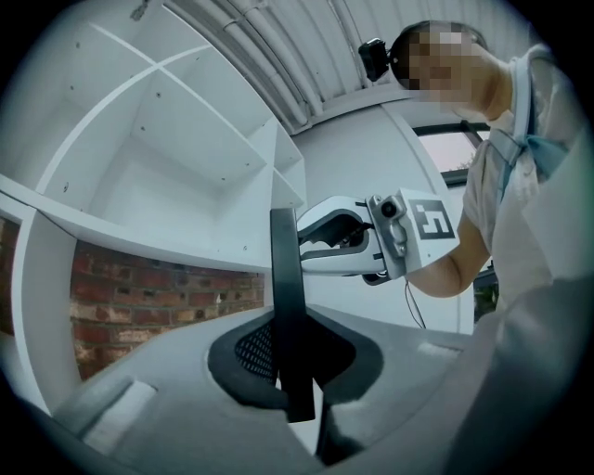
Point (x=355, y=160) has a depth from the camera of forty-one inches.
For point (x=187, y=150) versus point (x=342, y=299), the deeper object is point (x=342, y=299).
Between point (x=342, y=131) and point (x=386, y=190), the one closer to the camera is point (x=386, y=190).
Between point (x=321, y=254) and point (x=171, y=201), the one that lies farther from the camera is point (x=171, y=201).
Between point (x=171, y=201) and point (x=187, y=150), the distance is seven inches.
